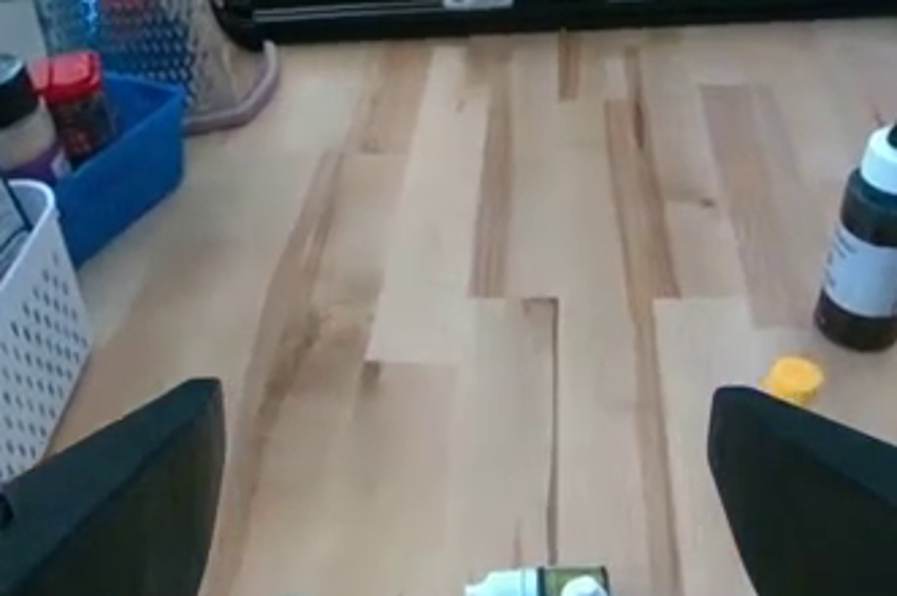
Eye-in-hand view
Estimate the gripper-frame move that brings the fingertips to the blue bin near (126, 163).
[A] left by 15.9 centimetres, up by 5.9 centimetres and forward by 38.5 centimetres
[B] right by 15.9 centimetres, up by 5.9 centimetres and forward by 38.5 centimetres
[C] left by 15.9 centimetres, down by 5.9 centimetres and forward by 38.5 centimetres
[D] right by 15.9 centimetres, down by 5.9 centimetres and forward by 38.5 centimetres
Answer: [C] left by 15.9 centimetres, down by 5.9 centimetres and forward by 38.5 centimetres
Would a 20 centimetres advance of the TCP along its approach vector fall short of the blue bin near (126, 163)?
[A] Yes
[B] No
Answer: [A] Yes
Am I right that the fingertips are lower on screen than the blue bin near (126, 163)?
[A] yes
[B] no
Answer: [A] yes
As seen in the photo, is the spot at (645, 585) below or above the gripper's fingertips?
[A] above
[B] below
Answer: [B] below
